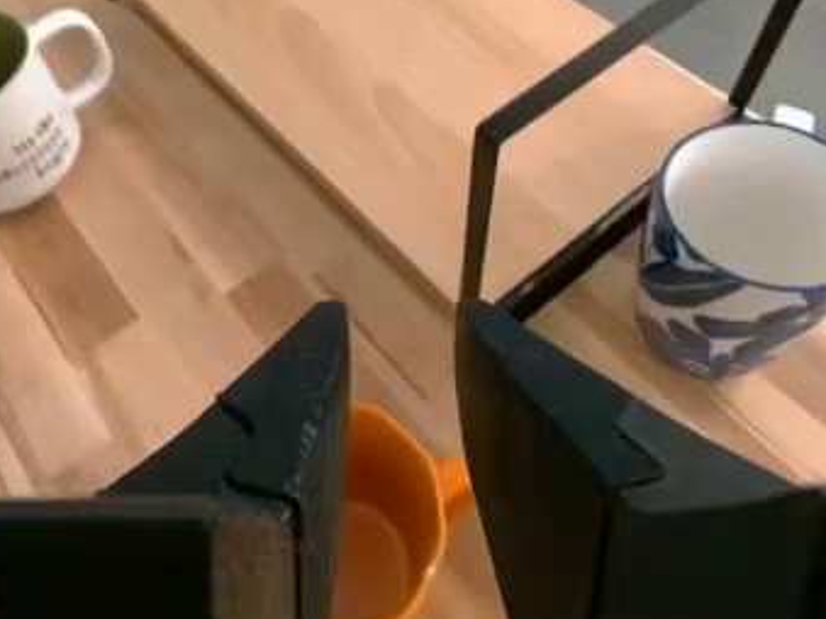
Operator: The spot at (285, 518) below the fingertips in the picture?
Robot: yes
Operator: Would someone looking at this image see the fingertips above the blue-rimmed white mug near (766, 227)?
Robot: no
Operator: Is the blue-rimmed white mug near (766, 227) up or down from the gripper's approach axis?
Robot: down
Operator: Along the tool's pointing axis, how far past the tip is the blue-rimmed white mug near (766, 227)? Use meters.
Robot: 0.196 m
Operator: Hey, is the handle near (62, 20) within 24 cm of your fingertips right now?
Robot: no
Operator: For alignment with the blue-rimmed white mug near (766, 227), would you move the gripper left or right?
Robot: right
